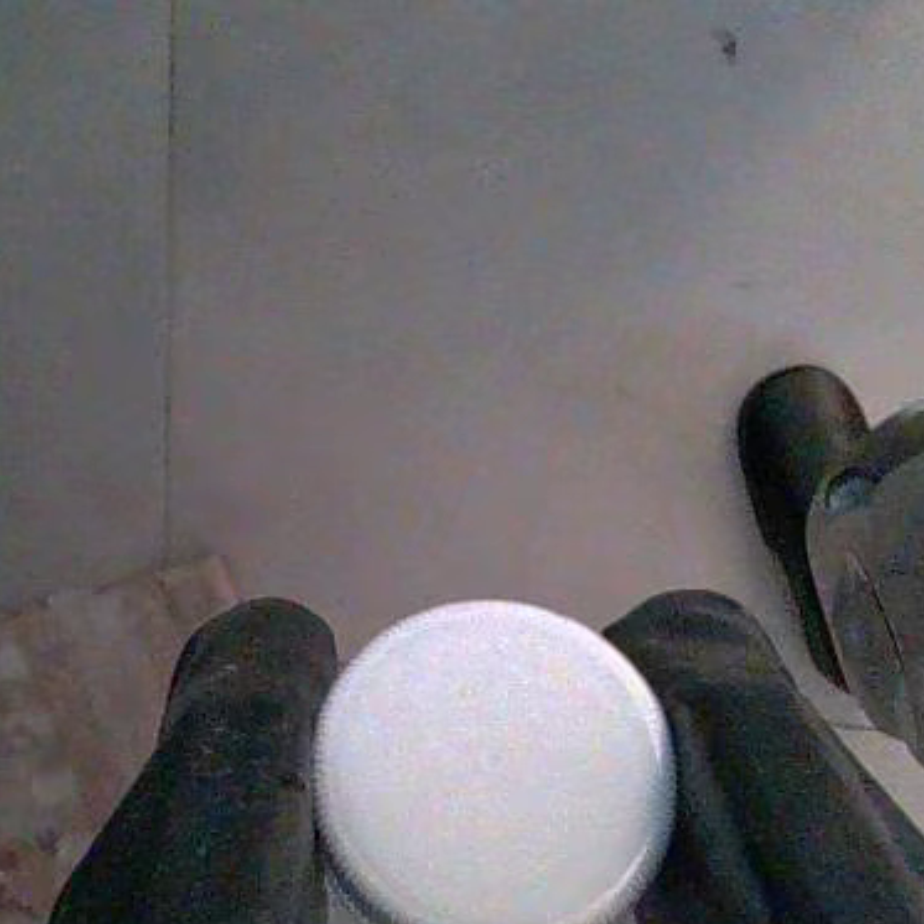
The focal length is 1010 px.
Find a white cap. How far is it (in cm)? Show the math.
Location: (496, 766)
Edge pixels: (318, 786), (672, 786)
Size in pixels = 672 - 318 = 354 px
Actual size ≈ 2.6 cm
Distance from the camera = focal length × actual size / size in pixels = 1010 × 2.6 / 354 = 7.4 cm
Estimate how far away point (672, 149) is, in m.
0.615
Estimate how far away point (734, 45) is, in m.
0.599
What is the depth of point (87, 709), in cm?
78.1
